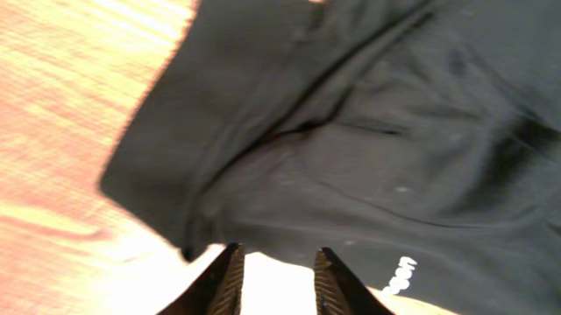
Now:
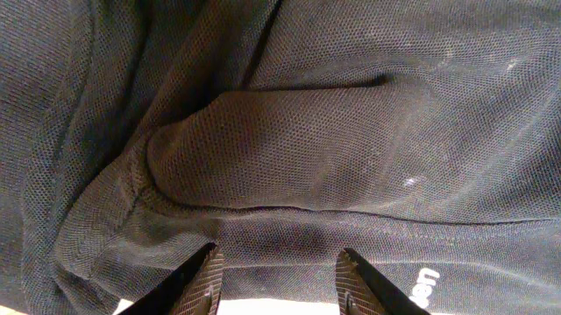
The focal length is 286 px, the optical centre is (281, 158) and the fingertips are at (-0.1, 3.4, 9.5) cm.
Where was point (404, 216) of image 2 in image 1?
[396, 211]
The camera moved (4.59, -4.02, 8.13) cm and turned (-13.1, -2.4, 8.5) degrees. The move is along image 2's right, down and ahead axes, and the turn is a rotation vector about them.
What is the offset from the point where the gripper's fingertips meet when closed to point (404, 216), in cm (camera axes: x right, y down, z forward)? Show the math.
Match in image 1: (396, 211)
Lens distortion: small
With the camera's turn undone = (396, 211) rotated by (13.1, 2.4, -8.5) degrees = (411, 127)
Parallax in y = 127 − 216 = -89 px
Pixels from centre = 127 − 158 = -31 px
Depth = (focal length × move down − pixels from centre × move ahead) ÷ parallax = (286 × (-4.02) − (-31) × 8.13) ÷ (-89) = (-1149.72 − (-252.03)) ÷ (-89) = -897.69 ÷ (-89) = 10.1 cm
Right of the camera = (x − centre x) × depth ÷ focal length = (404 − 281) × 10.1 ÷ 286 = 4.3 cm
Down from the camera = (y − centre y) × depth ÷ focal length = (216 − 158) × 10.1 ÷ 286 = 2.0 cm
Offset = (right, down, depth) − fingertips = (4.3, 2.0, 10.1) − (-0.1, 3.4, 9.5) = (4.4, -1.4, 0.6) cm
Between the fingers? maybe
